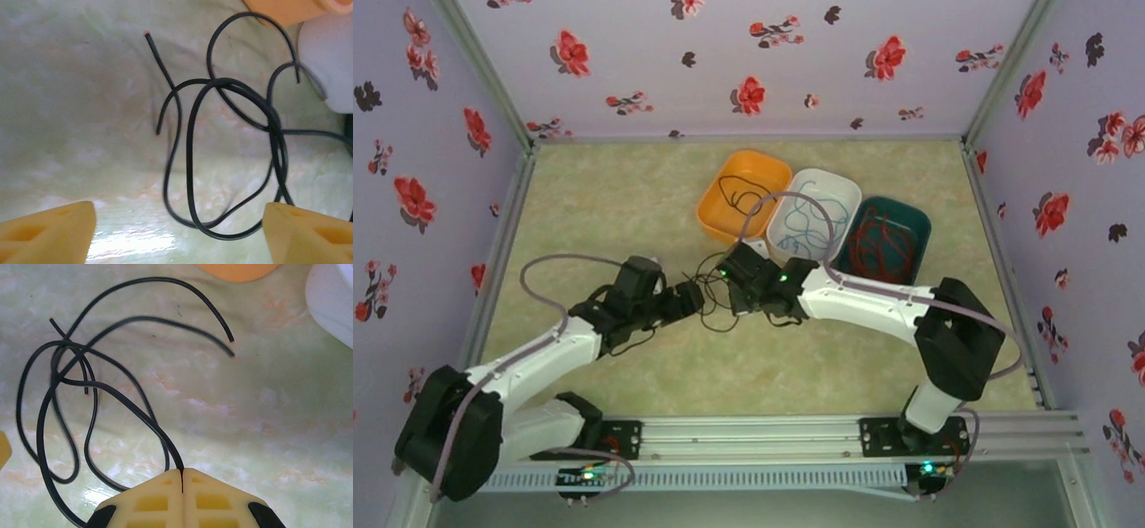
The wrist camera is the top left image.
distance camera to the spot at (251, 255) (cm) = 21.4
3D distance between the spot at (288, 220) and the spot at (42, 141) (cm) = 12.5
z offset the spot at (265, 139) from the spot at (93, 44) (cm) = 9.0
